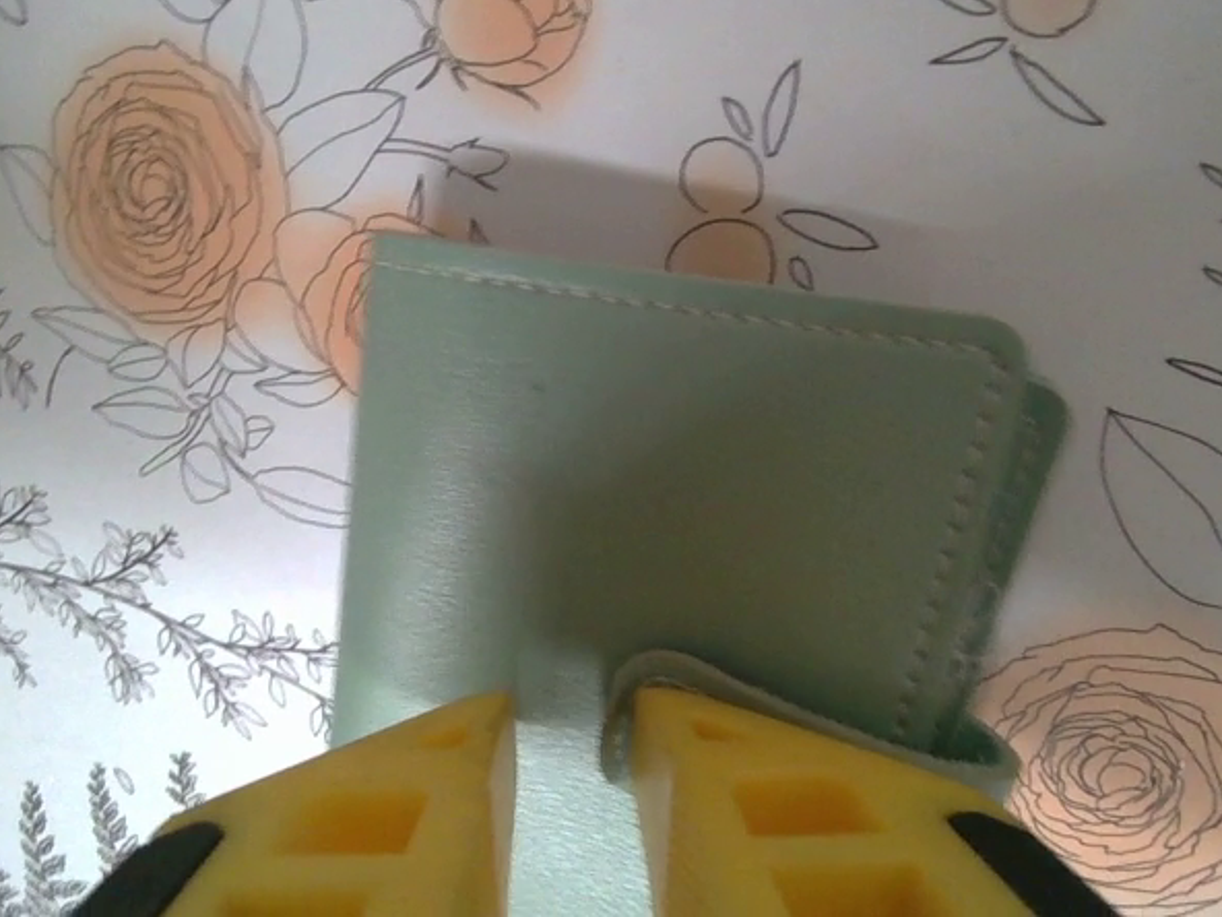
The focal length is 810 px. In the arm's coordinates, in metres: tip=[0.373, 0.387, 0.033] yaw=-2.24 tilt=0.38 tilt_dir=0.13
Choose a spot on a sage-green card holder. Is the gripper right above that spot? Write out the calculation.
Sage-green card holder: at (779, 484)
Spot straight below the gripper: (596, 698)
Error right in the image ≈ 0.021 m
Error up in the image ≈ 0.028 m
Image right, in the arm's axes = (cos(yaw), sin(yaw)) = (cos(-2.24), sin(-2.24)) = (-0.620, -0.784)
Image up, in the arm's axes = (-sin(yaw), cos(yaw)) = (0.784, -0.620)
Move = error right * image right + error up * image up = 0.021 * (-0.620, -0.784) + 0.028 * (0.784, -0.620) = (0.009, -0.034) m
Goal = tip + move = (0.373, 0.387) + (0.009, -0.034) = (0.382, 0.353) m
Distance to move = sqrt(0.009^2 + (-0.034)^2) = 0.035 m
Lined up (within 0.02 m)? 0.035 >= 0.02, so no
